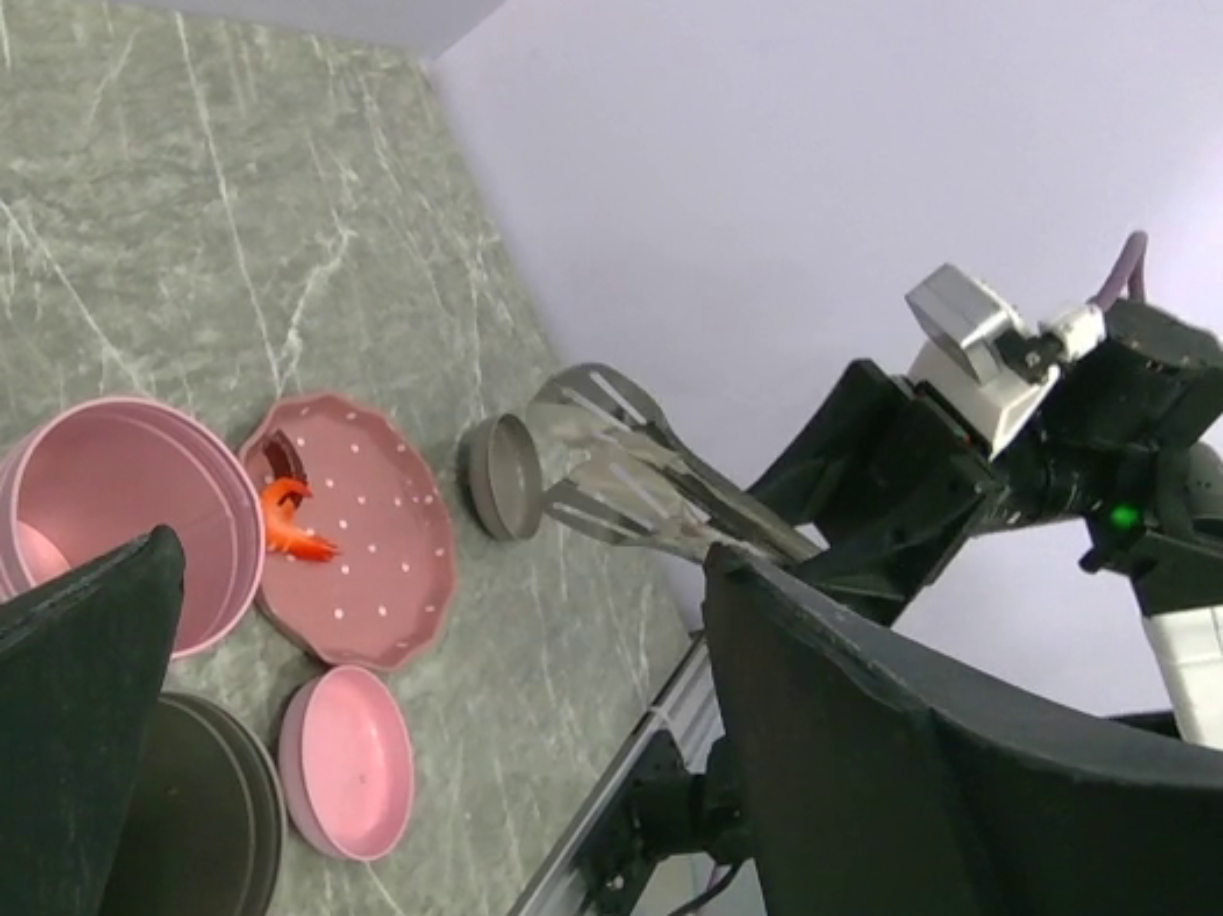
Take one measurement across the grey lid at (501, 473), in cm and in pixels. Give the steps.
True size ≈ 11.1 cm
Edge pixels: (484, 422), (523, 539)
Size in the image = √((523 − 484)² + (539 − 422)²) = 123 px
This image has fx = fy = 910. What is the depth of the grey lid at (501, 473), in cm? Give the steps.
Distance = focal length × true size / size in the image = 910 × 11.1 / 123 = 82.1 cm
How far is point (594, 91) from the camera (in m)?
0.934
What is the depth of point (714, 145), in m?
0.890
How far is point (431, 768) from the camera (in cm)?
62.6
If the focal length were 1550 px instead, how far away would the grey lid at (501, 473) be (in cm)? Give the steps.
Distance = focal length × true size / size in the image = 1550 × 11.1 / 123 = 139.9 cm
